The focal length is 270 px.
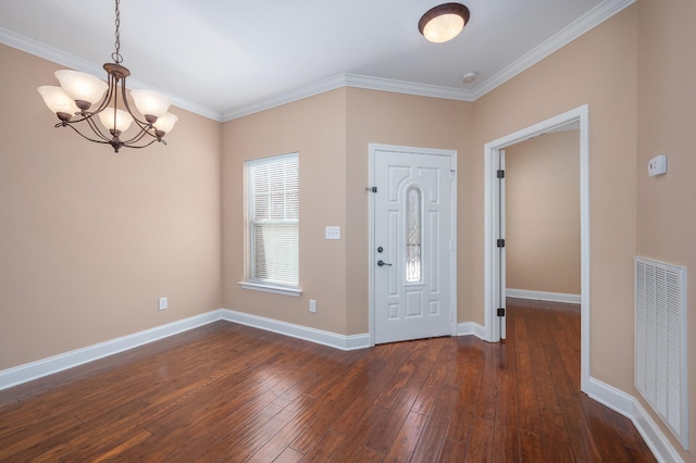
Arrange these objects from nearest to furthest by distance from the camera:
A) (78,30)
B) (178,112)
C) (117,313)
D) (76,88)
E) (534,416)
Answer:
(76,88)
(534,416)
(78,30)
(117,313)
(178,112)

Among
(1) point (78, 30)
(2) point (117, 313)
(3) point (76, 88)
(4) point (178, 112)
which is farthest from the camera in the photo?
(4) point (178, 112)

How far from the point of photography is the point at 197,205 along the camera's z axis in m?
3.60

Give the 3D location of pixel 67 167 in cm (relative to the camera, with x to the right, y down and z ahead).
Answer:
(-258, -59, 252)

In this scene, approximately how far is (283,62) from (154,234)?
237cm

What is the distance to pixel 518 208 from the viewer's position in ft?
15.9

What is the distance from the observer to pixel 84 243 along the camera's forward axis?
2.62 metres

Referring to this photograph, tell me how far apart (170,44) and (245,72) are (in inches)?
25.9

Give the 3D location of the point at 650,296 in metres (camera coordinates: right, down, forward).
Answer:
(1.78, 0.38, 1.60)

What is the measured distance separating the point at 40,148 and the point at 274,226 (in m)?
2.17

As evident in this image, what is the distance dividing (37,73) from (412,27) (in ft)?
10.5

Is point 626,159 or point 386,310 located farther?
point 386,310

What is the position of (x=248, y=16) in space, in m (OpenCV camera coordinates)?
(-0.75, -1.61, 2.05)

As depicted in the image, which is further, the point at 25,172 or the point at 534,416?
the point at 25,172

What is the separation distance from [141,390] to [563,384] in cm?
339

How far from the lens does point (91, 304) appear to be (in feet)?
8.77

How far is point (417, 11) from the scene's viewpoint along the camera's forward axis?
1993 millimetres

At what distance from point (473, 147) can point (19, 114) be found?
4297mm

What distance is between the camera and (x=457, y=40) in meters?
2.31

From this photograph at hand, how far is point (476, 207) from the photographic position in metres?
3.15

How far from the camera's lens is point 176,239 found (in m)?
3.37

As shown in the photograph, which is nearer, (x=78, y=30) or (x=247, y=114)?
(x=78, y=30)

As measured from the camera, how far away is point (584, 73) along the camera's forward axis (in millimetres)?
2094
